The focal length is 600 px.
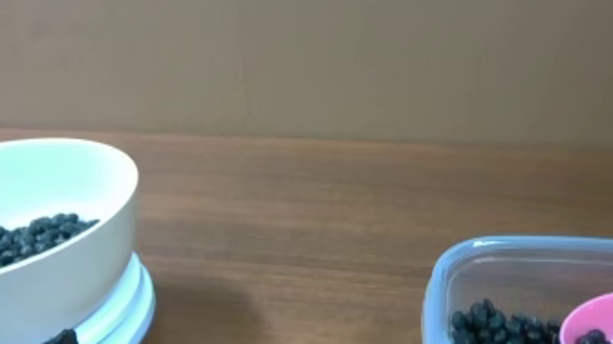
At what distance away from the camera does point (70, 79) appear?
68.9cm

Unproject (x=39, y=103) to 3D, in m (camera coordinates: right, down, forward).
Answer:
(-0.302, -0.079, 0.711)

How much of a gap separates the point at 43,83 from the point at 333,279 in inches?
17.84

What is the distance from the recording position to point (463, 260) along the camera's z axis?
0.314 meters

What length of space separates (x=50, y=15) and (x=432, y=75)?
411mm

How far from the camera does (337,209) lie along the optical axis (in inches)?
20.09

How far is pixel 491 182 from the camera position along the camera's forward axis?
20.92 inches

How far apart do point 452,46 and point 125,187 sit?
0.351 metres

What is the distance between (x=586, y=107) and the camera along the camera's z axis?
0.569 metres

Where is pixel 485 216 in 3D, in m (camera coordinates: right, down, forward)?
(0.150, 0.037, 0.481)

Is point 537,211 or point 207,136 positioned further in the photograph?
point 207,136

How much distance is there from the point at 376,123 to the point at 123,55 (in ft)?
0.925

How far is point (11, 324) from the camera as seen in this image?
299 millimetres

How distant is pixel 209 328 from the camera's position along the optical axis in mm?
388

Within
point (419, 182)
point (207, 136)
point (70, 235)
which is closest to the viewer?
point (70, 235)

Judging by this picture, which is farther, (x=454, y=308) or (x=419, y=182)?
(x=419, y=182)

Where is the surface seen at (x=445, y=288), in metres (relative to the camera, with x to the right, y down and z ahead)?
(0.071, 0.059, 0.296)

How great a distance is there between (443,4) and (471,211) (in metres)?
0.206

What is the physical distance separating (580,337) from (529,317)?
0.037m

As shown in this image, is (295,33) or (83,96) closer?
(295,33)

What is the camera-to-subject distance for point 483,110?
595mm

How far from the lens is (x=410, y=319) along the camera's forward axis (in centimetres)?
38.0

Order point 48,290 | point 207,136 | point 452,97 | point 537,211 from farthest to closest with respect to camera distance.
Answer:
point 207,136 → point 452,97 → point 537,211 → point 48,290
